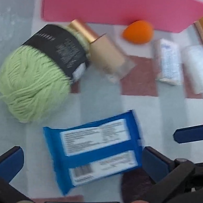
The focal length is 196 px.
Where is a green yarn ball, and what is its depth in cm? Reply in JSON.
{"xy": [32, 80], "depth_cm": 18.4}
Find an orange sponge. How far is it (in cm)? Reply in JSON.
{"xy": [138, 30], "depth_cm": 28.7}
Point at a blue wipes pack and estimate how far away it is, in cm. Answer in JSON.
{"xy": [92, 148], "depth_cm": 23.5}
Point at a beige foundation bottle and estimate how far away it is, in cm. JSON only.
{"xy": [105, 51], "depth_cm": 25.7}
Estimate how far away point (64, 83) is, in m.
0.200
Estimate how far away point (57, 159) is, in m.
0.220
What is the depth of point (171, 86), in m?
0.314
